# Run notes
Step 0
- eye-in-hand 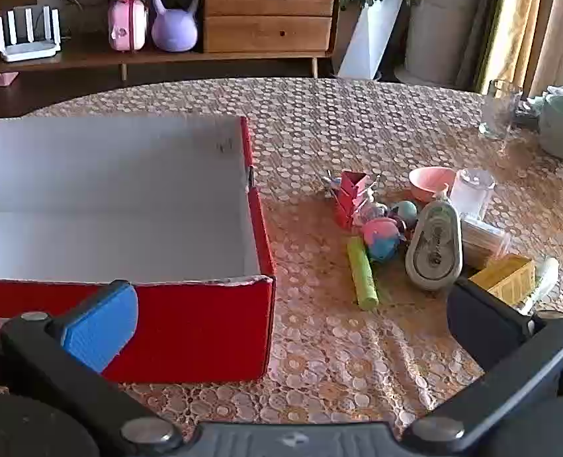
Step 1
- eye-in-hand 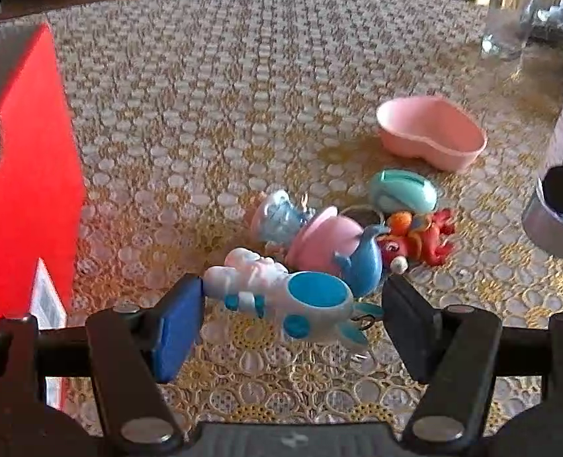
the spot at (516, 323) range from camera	22.4 cm
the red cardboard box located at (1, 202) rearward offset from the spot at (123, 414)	8.0 cm
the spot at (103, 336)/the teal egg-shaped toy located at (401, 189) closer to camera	The spot at (103, 336)
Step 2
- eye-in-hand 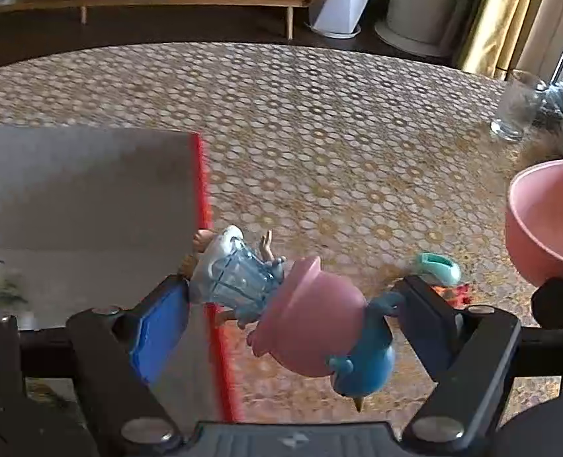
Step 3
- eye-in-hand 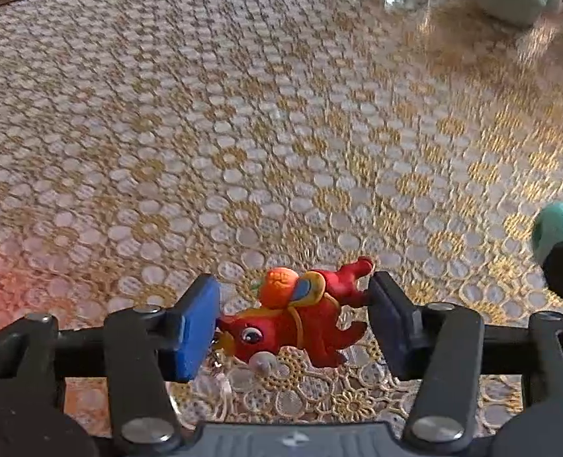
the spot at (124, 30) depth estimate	39.2 cm
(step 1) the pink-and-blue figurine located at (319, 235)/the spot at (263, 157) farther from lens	The spot at (263, 157)
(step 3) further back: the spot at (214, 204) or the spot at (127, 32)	The spot at (127, 32)
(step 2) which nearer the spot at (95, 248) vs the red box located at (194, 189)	The red box located at (194, 189)
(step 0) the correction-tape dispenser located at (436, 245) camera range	42.6 cm
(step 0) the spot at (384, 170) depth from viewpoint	58.7 cm
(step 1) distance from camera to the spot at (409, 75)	40.7 cm
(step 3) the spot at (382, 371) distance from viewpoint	20.1 cm
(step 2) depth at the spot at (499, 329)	9.6 cm
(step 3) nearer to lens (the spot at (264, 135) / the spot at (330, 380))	The spot at (330, 380)
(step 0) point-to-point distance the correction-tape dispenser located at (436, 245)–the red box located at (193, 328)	23.4 cm
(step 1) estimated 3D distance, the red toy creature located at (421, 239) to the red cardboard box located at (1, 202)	19.5 cm
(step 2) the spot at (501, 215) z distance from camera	45.7 cm
